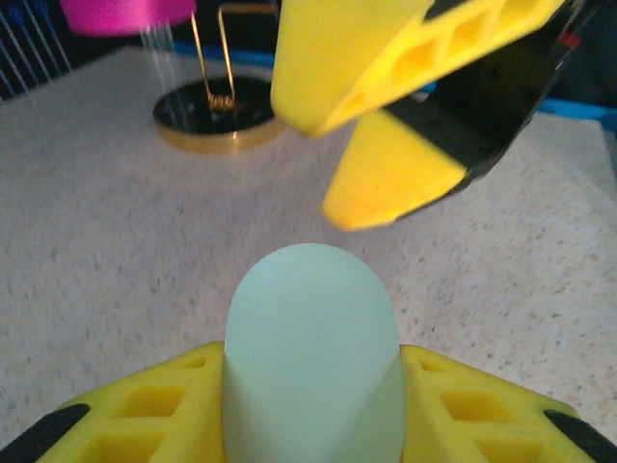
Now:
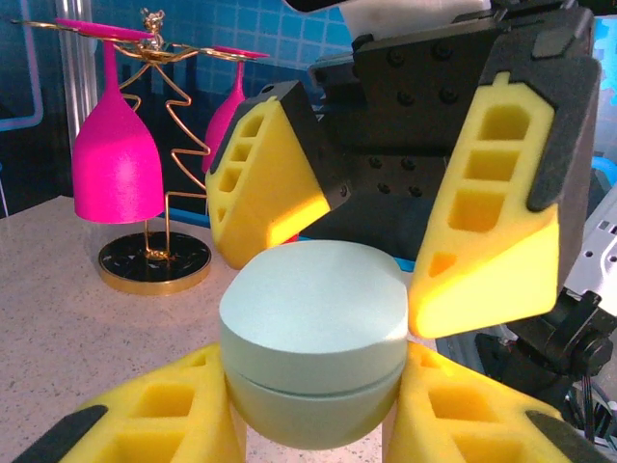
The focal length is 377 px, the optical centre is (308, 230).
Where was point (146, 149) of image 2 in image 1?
out of view
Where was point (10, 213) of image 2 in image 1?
[72, 66]
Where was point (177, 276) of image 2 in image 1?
[244, 128]
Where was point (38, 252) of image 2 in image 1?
[96, 108]
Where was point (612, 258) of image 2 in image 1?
out of view
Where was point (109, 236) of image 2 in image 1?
[172, 87]
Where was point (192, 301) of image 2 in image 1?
[263, 160]
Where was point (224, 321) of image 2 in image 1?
moved
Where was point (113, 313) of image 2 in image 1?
[168, 175]
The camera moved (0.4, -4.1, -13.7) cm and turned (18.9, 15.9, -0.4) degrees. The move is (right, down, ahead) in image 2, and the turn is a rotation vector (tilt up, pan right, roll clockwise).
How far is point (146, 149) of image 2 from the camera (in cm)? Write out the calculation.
In image 1: out of view, so can't triangulate
Depth: about 35.5 cm
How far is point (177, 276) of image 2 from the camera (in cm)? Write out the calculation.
In image 1: (244, 128)
Lens distortion: small
Without the rotation = (244, 128) rotated by (-18.9, -15.9, 0.4) degrees = (132, 251)
Parallax in x = 132 - 177 = -45 px
Pixels from centre = 132 - 308 = -176 px
Depth = (focal length * move right - pixels from centre * move ahead) / parallax = (377 * 0.4 - (-176) * (-13.7)) / (-45) = (150.8 - 2411.2) / (-45) = -2260.4 / (-45) = 50.2 cm
